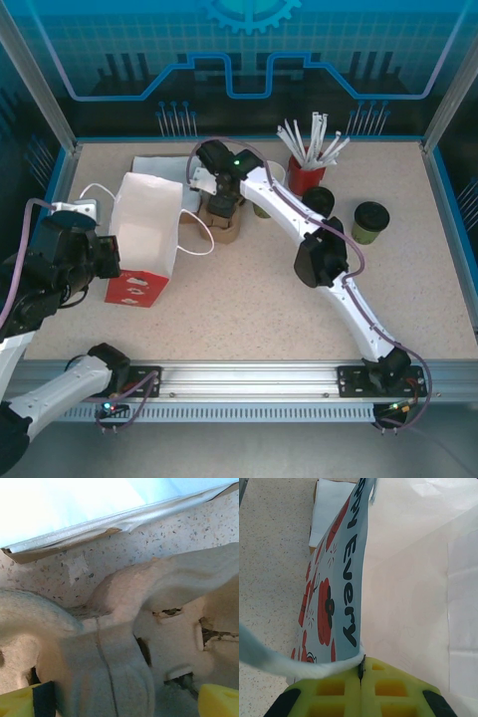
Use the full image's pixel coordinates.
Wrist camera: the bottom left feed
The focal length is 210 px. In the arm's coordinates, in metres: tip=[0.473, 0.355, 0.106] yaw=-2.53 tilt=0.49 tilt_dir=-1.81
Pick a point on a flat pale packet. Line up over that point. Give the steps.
Flat pale packet: at (81, 510)
Spot straight below the gripper: (123, 690)
Error right in the picture ≈ -0.010 m
Error up in the picture ≈ 0.080 m
Picture right, in the arm's axes = (cos(yaw), sin(yaw)) = (cos(-2.53), sin(-2.53)) = (-0.819, -0.574)
Picture up, in the arm's axes = (-sin(yaw), cos(yaw)) = (0.574, -0.819)
Move = error right × picture right + error up × picture up = -0.010 × (-0.819, -0.574) + 0.080 × (0.574, -0.819) = (0.054, -0.060) m
New position = tip + move = (0.473, 0.355) + (0.054, -0.060) = (0.527, 0.295) m
Distance to move = √(0.054² + (-0.060)²) = 0.081 m
Lined up to begin with (within 0.02 m)? 0.081 ≥ 0.02, so no
